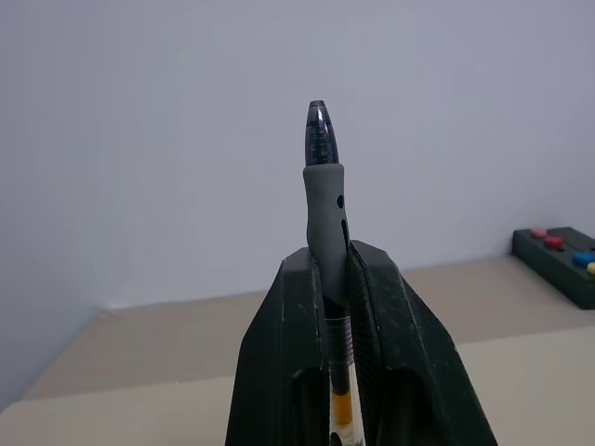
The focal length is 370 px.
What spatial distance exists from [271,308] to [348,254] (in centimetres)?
2.7

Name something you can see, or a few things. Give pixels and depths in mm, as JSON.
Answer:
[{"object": "marker", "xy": [323, 196], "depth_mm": 89}]

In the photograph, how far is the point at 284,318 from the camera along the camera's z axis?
6.7cm

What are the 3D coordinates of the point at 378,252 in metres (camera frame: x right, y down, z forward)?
(0.019, 0.007, 0.087)

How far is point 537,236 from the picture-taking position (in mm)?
539

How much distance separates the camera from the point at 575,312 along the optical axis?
0.418 m

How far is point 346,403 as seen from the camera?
9.8 centimetres

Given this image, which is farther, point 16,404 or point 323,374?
point 16,404

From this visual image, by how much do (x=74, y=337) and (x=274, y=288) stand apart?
0.603 metres

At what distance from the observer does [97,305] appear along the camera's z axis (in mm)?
542

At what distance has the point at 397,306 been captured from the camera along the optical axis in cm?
6.8

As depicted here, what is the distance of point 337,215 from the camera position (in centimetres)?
9.0

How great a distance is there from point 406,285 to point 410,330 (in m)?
0.012

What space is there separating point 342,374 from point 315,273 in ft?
0.105

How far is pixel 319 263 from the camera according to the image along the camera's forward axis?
3.62 inches

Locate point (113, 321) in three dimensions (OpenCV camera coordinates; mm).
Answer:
(-273, 143, 534)
